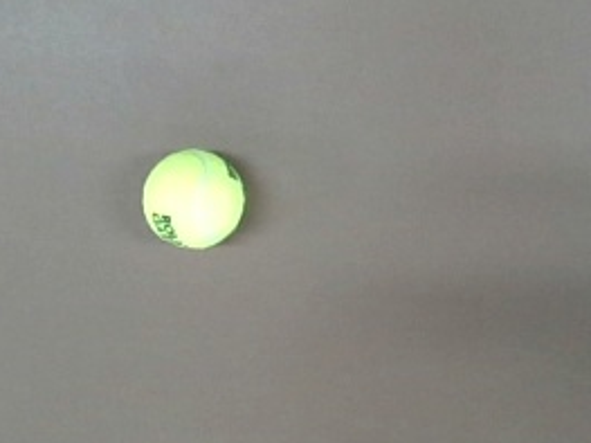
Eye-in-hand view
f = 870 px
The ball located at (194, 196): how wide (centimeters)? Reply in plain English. To fit around the ball located at (194, 196), the fingers should spread 6.6 cm.
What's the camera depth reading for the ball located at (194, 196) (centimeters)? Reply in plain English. Looking through the camera, the ball located at (194, 196) is about 58.0 cm away.
